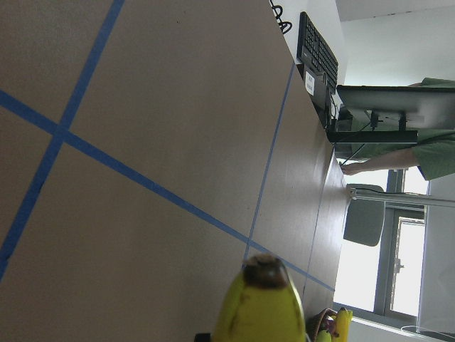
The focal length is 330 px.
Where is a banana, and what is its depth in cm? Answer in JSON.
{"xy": [261, 309], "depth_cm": 12.9}
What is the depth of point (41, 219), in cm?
26.6
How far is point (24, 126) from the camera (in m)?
0.25
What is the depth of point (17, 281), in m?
0.25
